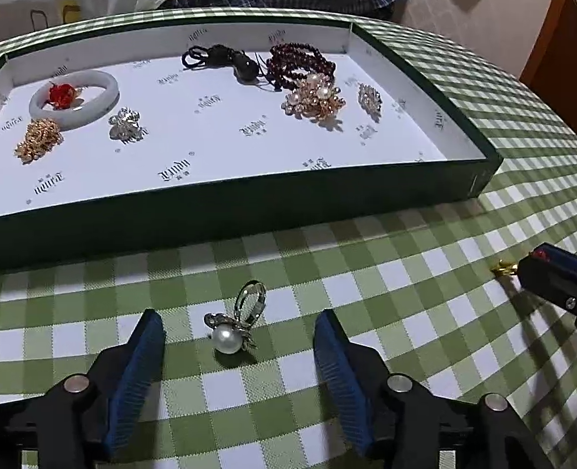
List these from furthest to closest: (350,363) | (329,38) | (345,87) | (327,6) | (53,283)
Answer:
(327,6) > (329,38) > (345,87) > (53,283) > (350,363)

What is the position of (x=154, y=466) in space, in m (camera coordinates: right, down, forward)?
(-0.042, 0.080, 0.090)

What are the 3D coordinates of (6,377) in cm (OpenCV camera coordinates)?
(-10.9, 5.8, 9.2)

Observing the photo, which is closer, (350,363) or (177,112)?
(350,363)

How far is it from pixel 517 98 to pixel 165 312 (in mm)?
508

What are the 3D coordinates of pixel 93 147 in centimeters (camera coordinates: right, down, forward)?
(-11.4, -5.3, 17.5)

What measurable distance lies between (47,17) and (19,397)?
0.837 meters

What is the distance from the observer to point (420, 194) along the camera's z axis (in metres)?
0.177

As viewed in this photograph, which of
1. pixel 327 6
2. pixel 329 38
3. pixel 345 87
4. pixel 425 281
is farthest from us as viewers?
pixel 327 6

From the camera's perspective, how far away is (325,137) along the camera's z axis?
0.213 meters

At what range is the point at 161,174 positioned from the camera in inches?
6.68

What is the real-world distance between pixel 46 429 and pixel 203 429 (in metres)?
0.062

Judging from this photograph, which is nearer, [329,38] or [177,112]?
[177,112]

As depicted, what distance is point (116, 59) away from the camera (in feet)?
0.794

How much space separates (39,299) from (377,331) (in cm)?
14.5

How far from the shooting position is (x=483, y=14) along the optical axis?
1.200 metres

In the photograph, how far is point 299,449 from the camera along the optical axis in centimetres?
10.4

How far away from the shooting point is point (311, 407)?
4.50 inches

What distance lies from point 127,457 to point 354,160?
0.626 ft

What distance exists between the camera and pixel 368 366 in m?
0.089

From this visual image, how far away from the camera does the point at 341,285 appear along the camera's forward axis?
149 mm

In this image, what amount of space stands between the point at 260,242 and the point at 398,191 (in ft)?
0.244

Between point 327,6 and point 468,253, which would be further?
point 327,6
